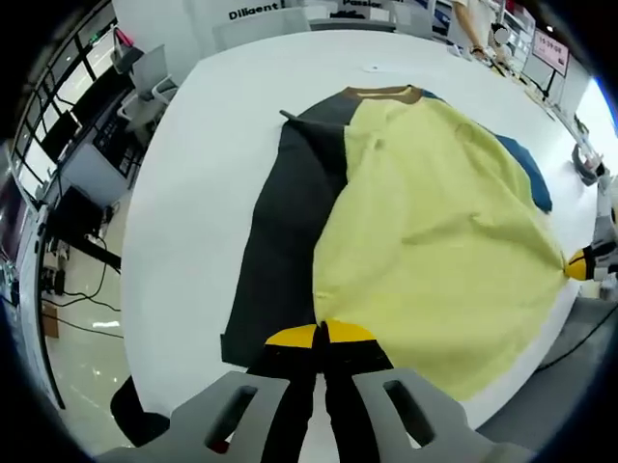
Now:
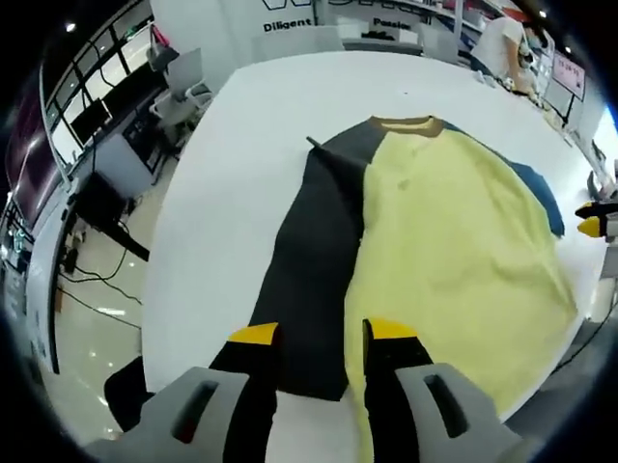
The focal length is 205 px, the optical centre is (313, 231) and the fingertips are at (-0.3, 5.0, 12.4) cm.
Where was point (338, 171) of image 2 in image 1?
[314, 139]
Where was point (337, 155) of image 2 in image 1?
[313, 125]
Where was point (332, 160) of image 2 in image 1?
[308, 129]
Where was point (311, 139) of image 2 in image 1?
[285, 112]
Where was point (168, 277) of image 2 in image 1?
[144, 285]
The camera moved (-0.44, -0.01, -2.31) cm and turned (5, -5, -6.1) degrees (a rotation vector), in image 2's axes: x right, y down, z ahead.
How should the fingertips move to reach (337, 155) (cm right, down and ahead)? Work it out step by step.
In image 1: (313, 125)
Lens distortion: small
With the camera's turn undone = (313, 125) rotated by (-5, 5, 6.1) degrees = (341, 148)
Parallax in y = 148 − 155 = -7 px, too small to triangulate
Estimated depth ≈ 22.4 cm
Right of the camera ≈ 2.7 cm
Down from the camera ≈ -8.7 cm
Offset = (right, down, depth) − fingertips = (2.7, -8.7, 22.4) − (-0.3, 5.0, 12.4) = (3.0, -13.7, 10.0) cm
Would closing now pinch that exact spot? no
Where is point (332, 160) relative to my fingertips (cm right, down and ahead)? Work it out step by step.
In image 1: (308, 129)
Lens distortion: small
With the camera's turn undone = (308, 129) rotated by (-5, 5, 6.1) degrees = (335, 151)
Parallax in y = 151 − 160 = -9 px, too small to triangulate
Estimated depth ≈ 22.3 cm
Right of the camera ≈ 2.2 cm
Down from the camera ≈ -8.1 cm
Offset = (right, down, depth) − fingertips = (2.2, -8.1, 22.3) − (-0.3, 5.0, 12.4) = (2.5, -13.1, 9.9) cm
Would closing now pinch that exact spot? no
